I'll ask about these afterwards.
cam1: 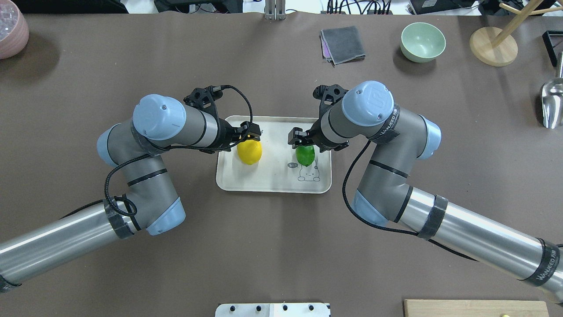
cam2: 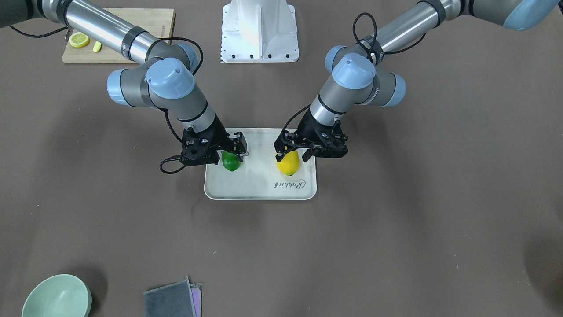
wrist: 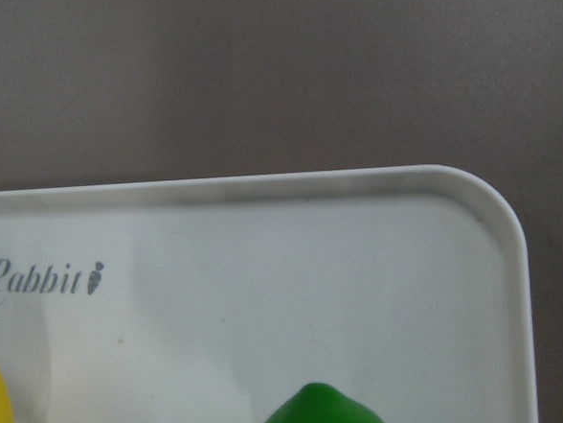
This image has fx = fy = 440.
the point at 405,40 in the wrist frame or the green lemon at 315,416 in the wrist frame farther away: the point at 405,40 in the wrist frame
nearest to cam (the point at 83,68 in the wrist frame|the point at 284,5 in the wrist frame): the point at 284,5 in the wrist frame
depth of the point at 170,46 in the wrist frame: 0.229 meters
